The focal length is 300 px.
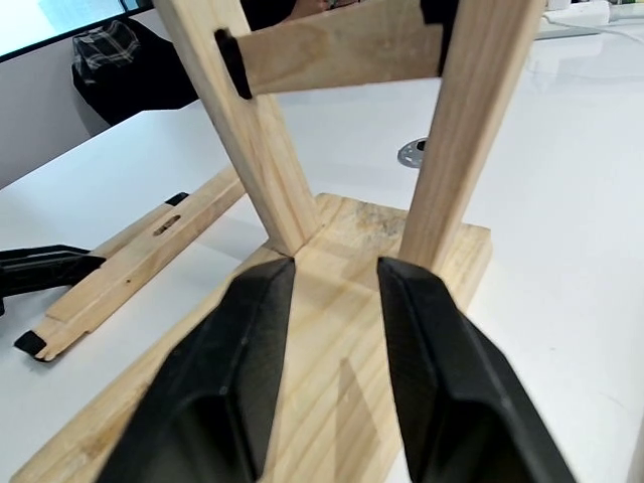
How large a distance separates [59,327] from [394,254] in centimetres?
23.7

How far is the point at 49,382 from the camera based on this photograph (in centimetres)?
20.4

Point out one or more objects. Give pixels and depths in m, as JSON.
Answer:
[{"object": "small metal washer", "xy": [412, 153], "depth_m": 0.307}, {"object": "seat board", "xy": [352, 382], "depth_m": 0.136}]

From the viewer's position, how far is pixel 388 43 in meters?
0.106

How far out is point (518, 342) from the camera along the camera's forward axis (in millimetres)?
152

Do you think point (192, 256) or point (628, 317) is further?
point (192, 256)

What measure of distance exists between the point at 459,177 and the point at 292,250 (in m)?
0.123

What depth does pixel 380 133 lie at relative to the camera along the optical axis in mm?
364

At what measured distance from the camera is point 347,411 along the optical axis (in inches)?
5.06

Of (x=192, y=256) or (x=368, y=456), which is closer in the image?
(x=368, y=456)

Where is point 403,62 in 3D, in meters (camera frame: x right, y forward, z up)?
(0.027, 0.107, 0.068)

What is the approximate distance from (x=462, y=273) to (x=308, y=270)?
0.292ft

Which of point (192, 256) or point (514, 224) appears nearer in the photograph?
point (514, 224)

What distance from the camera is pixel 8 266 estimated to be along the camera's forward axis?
0.765 ft

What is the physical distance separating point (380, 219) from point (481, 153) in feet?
0.362

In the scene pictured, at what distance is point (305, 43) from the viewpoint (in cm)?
12.4

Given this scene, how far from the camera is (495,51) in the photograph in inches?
3.16

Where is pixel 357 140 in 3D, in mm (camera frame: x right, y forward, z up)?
(37, 365, 139)
